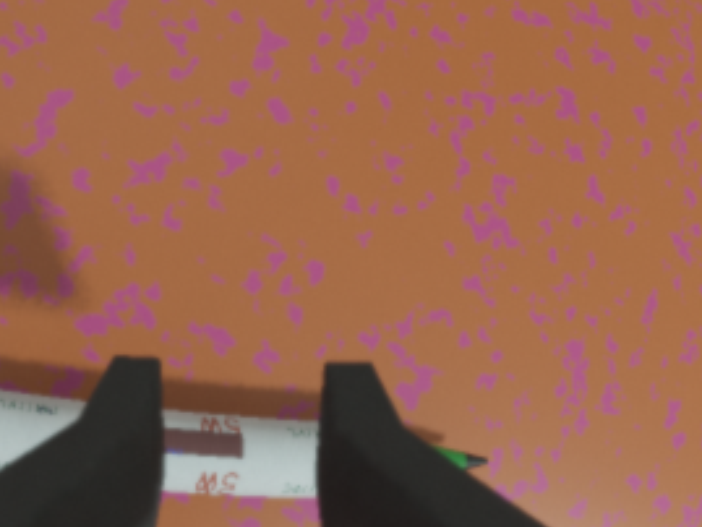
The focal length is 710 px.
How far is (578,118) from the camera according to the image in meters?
0.215

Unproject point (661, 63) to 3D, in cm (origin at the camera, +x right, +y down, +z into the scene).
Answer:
(11.6, -7.0, 23.9)

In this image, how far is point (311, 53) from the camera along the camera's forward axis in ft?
0.589

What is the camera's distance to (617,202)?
0.217 meters

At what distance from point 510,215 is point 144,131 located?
0.102 meters

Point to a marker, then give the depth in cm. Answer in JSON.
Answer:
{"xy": [24, 421], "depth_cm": 12.5}

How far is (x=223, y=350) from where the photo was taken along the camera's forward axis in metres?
0.160

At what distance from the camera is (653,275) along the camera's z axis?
0.722 feet

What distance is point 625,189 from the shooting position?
0.220 metres

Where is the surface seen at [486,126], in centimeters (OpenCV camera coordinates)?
(3.9, -3.8, 19.9)

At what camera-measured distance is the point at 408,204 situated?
0.606 feet

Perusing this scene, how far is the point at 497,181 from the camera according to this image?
19.8 cm

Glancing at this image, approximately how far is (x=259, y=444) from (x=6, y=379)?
56 mm
